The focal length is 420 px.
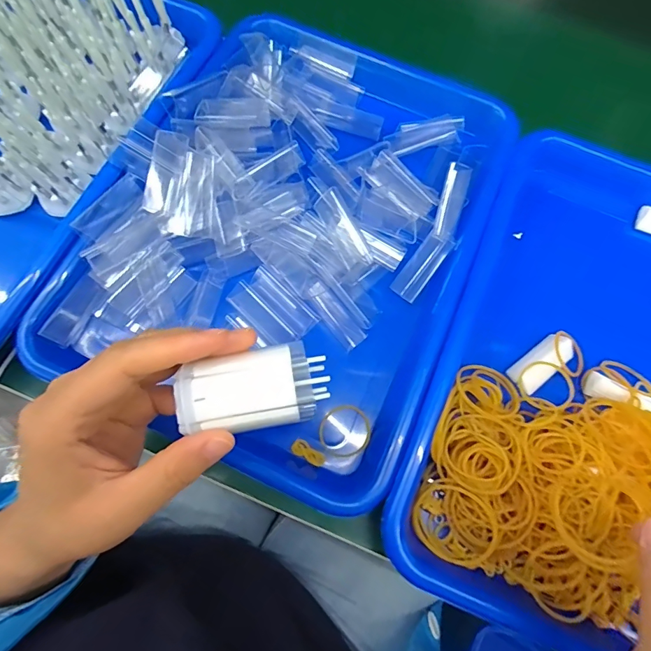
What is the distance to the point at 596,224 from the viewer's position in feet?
1.09

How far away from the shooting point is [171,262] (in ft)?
0.93

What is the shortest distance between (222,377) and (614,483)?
0.737 feet

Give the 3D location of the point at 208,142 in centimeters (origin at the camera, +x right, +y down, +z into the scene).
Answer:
(-8.4, -13.3, 30.2)

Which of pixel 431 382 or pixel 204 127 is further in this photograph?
pixel 204 127

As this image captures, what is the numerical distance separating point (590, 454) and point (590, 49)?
5.396 ft

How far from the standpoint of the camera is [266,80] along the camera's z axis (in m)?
0.33

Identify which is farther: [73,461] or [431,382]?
[431,382]

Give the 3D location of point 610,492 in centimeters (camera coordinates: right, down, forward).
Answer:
(16.1, 9.4, 23.5)

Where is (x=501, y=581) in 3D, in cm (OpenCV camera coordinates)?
(10.2, 14.8, 24.5)

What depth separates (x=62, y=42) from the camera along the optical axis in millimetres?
336

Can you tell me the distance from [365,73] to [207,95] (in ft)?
0.45

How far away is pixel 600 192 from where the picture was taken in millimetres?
327

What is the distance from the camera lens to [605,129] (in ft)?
4.19

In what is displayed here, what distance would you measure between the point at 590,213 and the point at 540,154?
67 millimetres

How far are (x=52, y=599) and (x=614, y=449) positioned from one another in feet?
1.04

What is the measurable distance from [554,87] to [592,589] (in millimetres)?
1587

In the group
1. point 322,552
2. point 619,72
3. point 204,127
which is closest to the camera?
point 204,127

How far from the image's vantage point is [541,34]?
1.41m

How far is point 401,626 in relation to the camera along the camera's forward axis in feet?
1.22

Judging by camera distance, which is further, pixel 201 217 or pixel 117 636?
pixel 201 217

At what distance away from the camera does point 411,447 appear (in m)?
0.25

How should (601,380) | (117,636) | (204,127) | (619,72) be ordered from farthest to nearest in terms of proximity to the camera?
(619,72) → (204,127) → (601,380) → (117,636)
